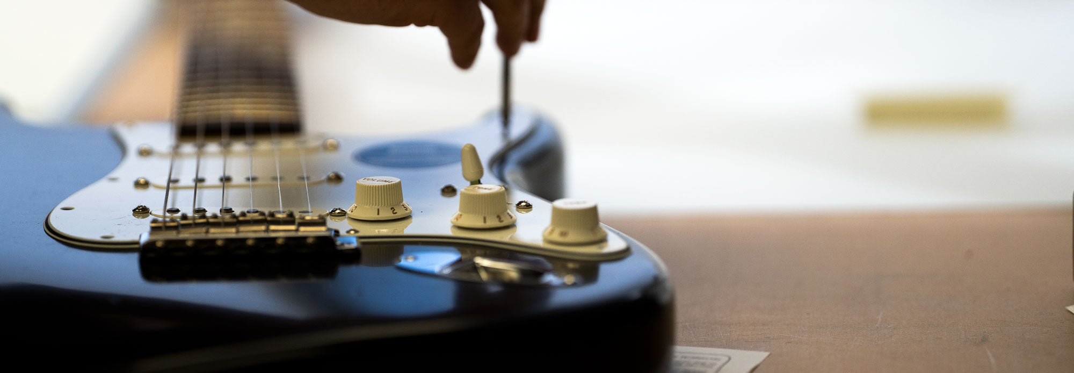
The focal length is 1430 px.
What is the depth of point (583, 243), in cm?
54.1
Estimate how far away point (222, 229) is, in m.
0.551
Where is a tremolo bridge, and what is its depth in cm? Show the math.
Location: (239, 234)
Endpoints: (140, 238), (351, 238)
Span in the image = 351 - 140 = 211 px
True span: about 8.0 cm
Depth = focal length * true span / span in the image = 1430 * 8.0 / 211 = 54.2 cm
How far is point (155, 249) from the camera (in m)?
0.540
